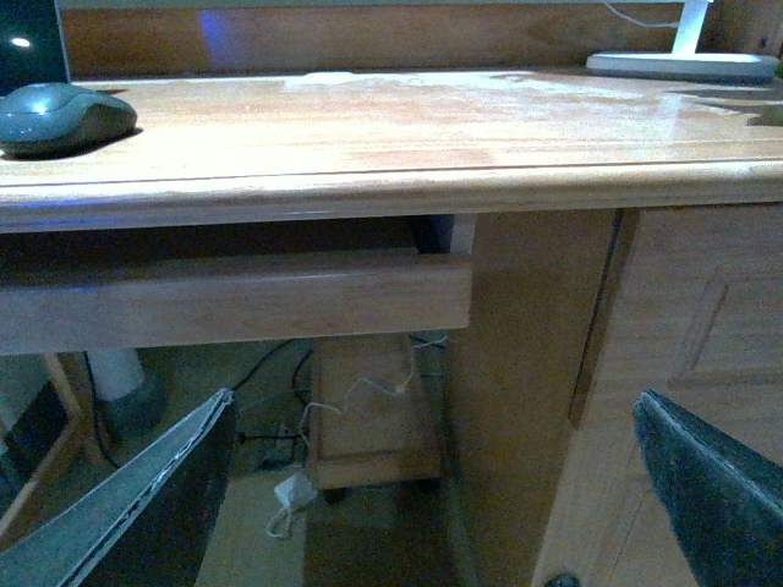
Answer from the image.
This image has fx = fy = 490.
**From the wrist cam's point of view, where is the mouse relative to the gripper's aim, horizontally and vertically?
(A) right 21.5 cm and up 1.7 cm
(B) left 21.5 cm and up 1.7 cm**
B

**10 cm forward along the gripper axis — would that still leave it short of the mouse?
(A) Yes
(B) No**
A

